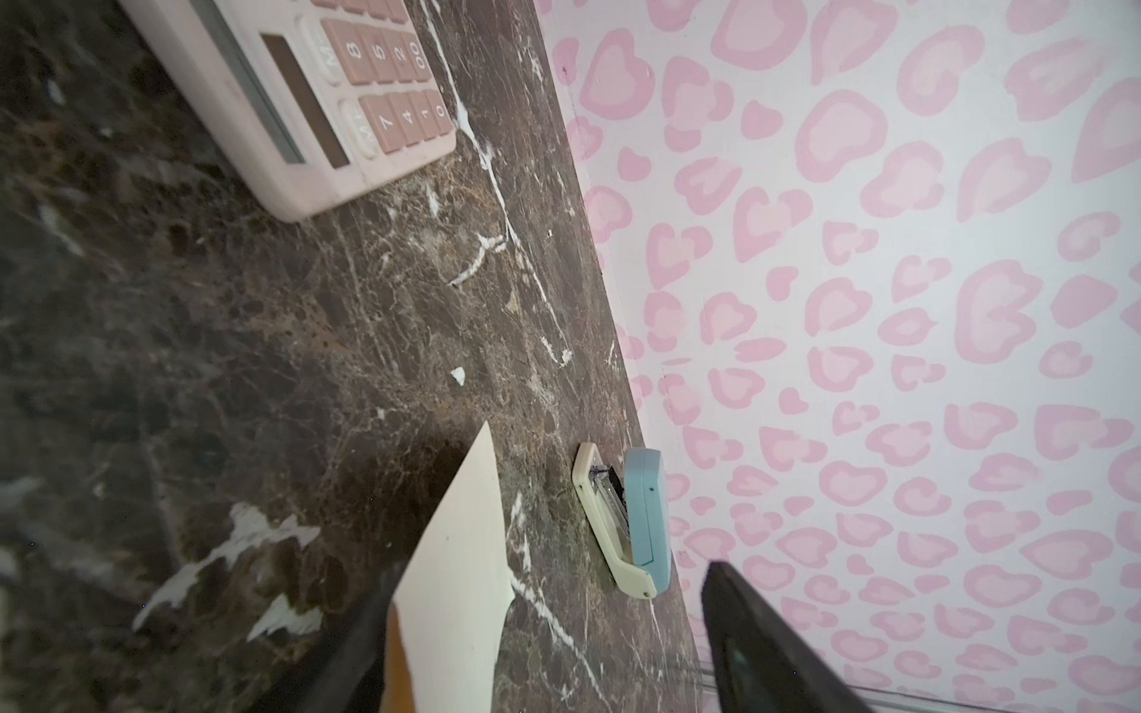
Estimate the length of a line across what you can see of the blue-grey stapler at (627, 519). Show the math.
Real size ≈ 6.3 cm
Edge pixels: (590, 523), (667, 515)
Apparent size = √((667 − 590)² + (523 − 515)²) = 77 px
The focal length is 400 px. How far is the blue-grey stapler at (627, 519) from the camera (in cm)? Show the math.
Distance = focal length × real size ÷ apparent size = 400 × 6.3 ÷ 77 = 32.7 cm
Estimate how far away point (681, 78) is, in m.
0.392
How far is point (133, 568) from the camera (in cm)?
9.0
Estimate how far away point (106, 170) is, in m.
0.094
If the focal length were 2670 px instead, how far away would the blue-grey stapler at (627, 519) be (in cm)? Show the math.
Distance = focal length × real size ÷ apparent size = 2670 × 6.3 ÷ 77 = 218.5 cm
